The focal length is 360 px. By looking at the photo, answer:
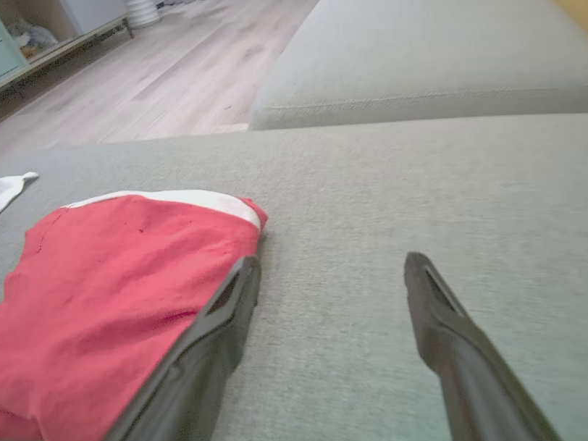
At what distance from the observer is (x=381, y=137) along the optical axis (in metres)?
0.35

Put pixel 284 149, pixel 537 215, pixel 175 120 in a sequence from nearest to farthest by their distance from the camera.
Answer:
pixel 537 215, pixel 284 149, pixel 175 120

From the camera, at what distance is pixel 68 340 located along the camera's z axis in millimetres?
179

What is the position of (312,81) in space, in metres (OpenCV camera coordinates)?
(0.029, -0.216, 0.567)

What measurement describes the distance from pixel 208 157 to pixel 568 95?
1.523 ft

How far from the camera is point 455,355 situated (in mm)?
72

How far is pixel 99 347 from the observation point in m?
0.18

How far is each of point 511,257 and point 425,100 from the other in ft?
1.15

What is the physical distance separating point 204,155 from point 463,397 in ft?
1.24

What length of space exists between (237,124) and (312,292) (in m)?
1.21

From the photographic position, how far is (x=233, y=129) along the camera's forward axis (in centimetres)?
132.2

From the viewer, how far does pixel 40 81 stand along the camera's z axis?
7.991 feet

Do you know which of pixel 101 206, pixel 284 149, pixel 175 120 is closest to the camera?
pixel 101 206

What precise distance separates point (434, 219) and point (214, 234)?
0.484 feet

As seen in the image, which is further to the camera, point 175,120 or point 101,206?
point 175,120

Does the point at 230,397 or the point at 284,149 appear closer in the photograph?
the point at 230,397

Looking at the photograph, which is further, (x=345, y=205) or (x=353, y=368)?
(x=345, y=205)

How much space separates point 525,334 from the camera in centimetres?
16.9

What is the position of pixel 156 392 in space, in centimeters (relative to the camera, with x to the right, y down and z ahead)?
(-2.7, 3.3, 7.0)

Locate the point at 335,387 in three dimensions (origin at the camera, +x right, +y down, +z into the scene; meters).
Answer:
(0.021, 0.085, 0.175)

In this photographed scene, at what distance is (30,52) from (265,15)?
145.7 centimetres

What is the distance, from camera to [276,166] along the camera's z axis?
0.34 meters

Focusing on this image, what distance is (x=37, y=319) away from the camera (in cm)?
20.5
